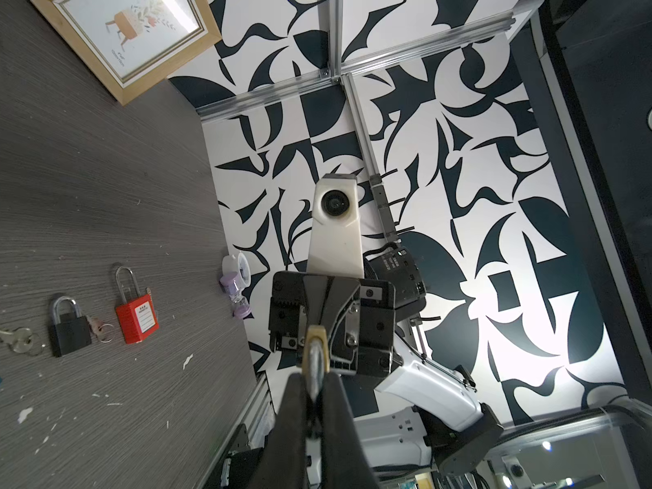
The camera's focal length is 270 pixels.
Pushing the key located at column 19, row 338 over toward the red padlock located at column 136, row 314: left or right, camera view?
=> right
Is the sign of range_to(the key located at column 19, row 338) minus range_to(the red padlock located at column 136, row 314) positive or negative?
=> negative
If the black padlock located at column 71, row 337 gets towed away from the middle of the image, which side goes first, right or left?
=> left
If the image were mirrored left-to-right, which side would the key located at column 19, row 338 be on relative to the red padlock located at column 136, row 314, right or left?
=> right
